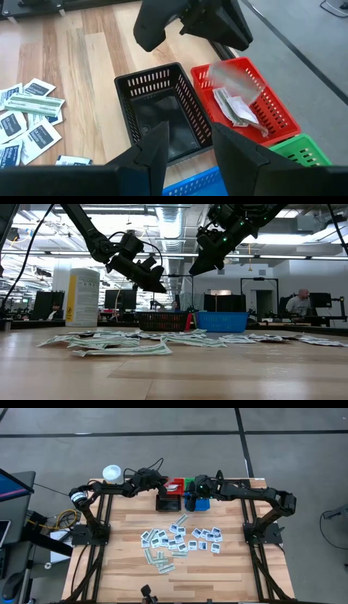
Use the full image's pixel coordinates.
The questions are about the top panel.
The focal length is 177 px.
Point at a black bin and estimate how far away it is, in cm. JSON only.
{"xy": [157, 109], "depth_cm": 31.4}
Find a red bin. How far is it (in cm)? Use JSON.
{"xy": [272, 109], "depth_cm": 28.5}
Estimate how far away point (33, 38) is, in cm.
38.9
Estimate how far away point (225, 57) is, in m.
0.379
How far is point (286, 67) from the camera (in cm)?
155.6
